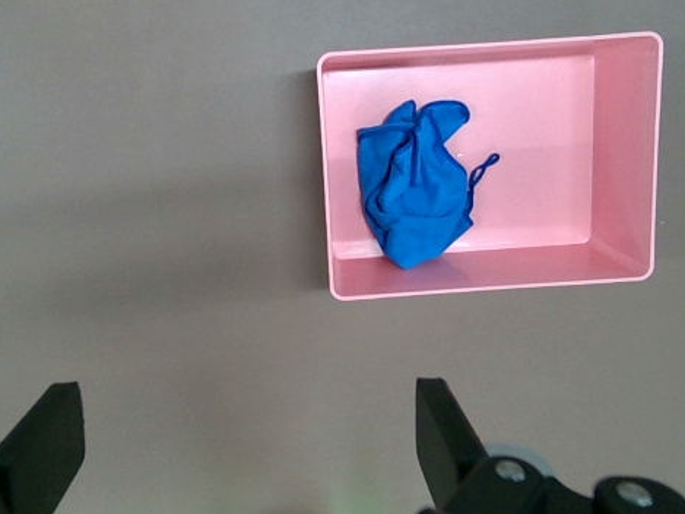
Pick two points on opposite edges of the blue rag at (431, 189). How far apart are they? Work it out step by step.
Real size ≈ 15.3 cm
Opposite edges: (387, 116), (460, 236)
Size in pixels = √((460 - 387)² + (236 - 116)²) = 140 px
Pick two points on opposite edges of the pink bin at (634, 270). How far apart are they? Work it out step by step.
Real size ≈ 32.7 cm
Opposite edges: (323, 177), (656, 156)
Size in pixels = √((656 - 323)² + (177 - 156)²) = 334 px
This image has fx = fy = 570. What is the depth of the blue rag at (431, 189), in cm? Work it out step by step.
Depth = focal length × real size / size in pixels = 570 × 15.3 / 140 = 62.3 cm
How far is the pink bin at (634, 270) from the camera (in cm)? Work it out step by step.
Depth = focal length × real size / size in pixels = 570 × 32.7 / 334 = 55.8 cm
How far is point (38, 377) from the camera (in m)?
0.678
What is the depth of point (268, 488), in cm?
70.3
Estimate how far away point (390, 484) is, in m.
0.700
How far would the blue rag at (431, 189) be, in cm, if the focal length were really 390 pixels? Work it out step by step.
Depth = focal length × real size / size in pixels = 390 × 15.3 / 140 = 42.6 cm
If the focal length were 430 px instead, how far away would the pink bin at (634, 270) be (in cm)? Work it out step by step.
Depth = focal length × real size / size in pixels = 430 × 32.7 / 334 = 42.1 cm
